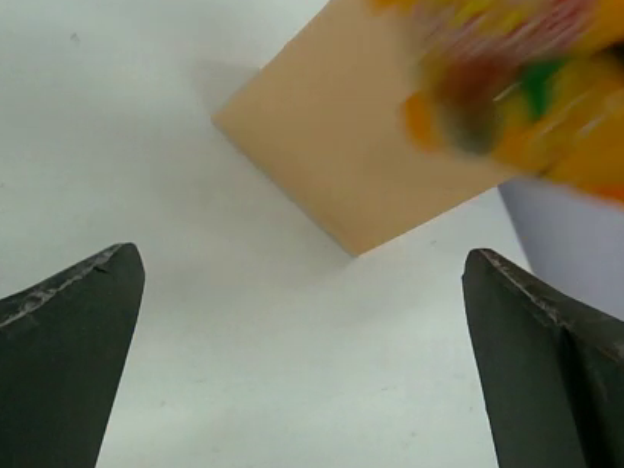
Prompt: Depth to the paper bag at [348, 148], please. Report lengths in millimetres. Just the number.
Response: 545

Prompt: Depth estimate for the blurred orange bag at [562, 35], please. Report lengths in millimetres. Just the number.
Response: 224

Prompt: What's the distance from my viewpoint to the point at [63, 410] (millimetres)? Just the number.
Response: 110

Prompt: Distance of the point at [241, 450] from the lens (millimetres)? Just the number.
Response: 492

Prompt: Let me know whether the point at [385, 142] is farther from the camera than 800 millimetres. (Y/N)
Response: N.

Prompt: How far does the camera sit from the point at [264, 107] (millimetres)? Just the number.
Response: 554

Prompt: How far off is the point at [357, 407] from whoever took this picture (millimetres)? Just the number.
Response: 579

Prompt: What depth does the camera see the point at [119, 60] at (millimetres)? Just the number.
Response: 555

